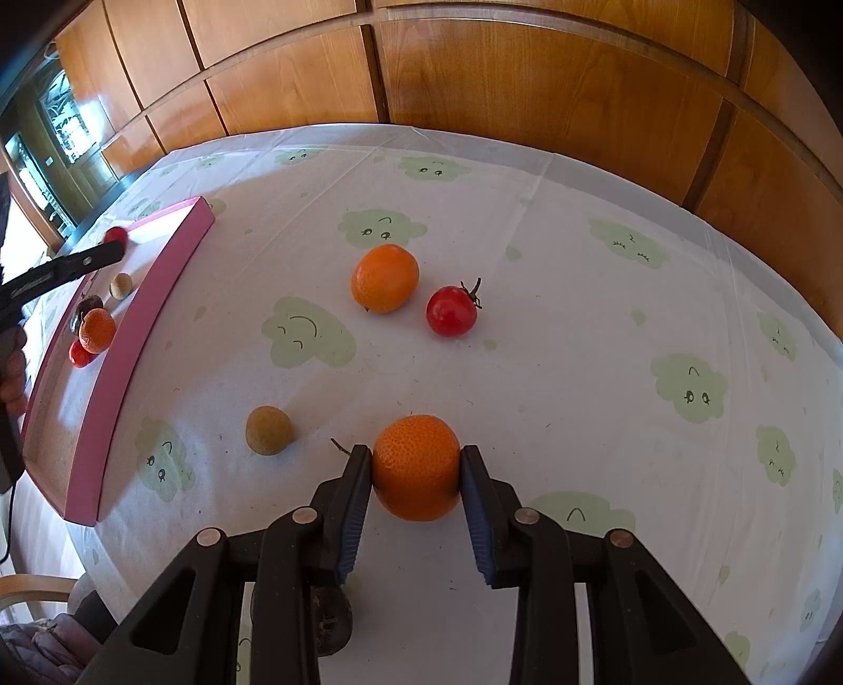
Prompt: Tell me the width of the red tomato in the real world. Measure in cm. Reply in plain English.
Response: About 2.9 centimetres across.

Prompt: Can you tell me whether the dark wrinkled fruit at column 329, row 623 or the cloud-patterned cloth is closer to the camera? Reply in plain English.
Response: It's the dark wrinkled fruit.

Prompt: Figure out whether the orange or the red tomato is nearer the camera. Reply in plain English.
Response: The orange is the nearer one.

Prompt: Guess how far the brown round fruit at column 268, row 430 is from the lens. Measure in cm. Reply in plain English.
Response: Its depth is about 13.8 centimetres.

